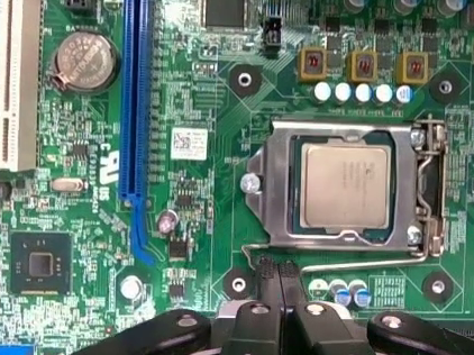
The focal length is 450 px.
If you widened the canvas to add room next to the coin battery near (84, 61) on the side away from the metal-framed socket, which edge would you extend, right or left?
Left

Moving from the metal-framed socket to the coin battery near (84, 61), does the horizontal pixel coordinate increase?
No

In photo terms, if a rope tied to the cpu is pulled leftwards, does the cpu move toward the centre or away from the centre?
Toward the centre

